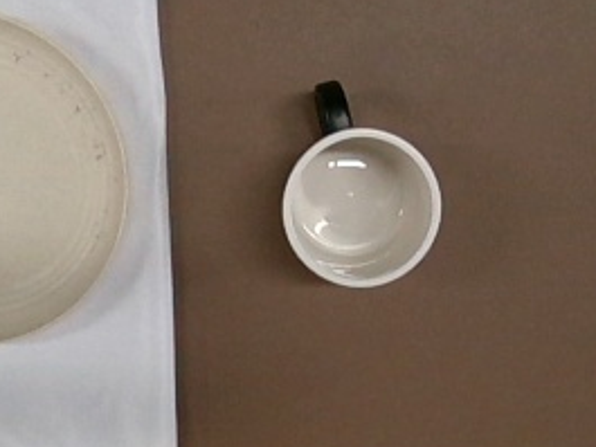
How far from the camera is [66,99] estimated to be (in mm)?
586

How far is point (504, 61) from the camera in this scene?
60.3 centimetres

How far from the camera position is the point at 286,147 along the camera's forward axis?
0.606 metres

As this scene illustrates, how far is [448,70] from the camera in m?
0.602

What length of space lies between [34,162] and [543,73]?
34.9 centimetres

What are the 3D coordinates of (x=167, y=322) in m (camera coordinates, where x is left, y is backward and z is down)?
(0.093, -0.613, 0.071)

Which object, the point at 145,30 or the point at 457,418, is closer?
the point at 145,30

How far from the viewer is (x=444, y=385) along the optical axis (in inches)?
24.73

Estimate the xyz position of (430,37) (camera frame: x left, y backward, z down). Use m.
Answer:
(-0.088, -0.599, -0.123)

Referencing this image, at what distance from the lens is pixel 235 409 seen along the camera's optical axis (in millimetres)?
626

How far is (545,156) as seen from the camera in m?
0.611

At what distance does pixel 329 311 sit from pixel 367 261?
1.90 inches

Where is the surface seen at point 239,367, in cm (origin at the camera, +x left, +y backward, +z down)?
(4.3, -62.2, 10.4)

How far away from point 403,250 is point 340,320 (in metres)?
0.079

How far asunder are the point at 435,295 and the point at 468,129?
4.61 inches

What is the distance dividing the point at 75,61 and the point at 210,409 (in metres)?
0.261

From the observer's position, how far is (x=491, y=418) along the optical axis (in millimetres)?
632

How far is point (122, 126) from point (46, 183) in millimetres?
65

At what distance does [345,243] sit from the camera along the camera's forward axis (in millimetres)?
610
